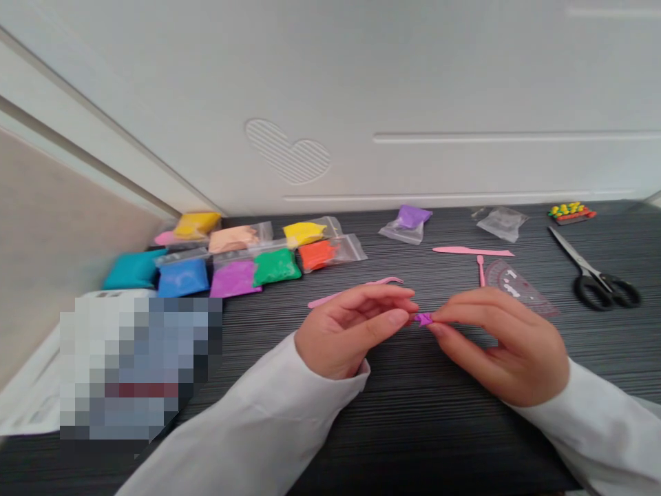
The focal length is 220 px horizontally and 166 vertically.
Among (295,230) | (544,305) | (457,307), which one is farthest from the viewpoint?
(295,230)

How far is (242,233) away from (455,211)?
31.2cm

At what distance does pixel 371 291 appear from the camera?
15.5cm

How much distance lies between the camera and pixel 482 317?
0.349ft

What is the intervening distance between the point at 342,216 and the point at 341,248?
7.7 cm

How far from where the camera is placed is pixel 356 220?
0.330 meters

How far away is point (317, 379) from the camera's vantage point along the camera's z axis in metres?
0.127

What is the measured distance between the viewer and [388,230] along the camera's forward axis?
0.302m

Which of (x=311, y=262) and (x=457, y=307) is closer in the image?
(x=457, y=307)

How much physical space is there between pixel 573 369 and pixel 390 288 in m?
0.131

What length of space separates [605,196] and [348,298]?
1.479 feet

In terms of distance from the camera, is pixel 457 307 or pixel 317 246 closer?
pixel 457 307

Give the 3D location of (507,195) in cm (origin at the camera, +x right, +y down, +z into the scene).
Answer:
(26.7, -10.9, 27.6)

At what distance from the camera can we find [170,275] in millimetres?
310

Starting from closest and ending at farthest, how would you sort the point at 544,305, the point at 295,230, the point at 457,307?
1. the point at 457,307
2. the point at 544,305
3. the point at 295,230

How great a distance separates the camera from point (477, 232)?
0.892 ft

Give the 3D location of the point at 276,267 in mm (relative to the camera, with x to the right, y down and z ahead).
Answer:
(-61, 32, 291)

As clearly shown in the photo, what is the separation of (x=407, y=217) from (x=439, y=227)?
53 mm

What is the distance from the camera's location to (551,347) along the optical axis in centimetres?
9.1

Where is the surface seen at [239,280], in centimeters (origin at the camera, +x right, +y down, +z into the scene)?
(-10.3, 5.2, 30.3)

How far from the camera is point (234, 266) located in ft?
1.056

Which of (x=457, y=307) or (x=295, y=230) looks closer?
(x=457, y=307)

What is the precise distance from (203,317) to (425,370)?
25.4cm
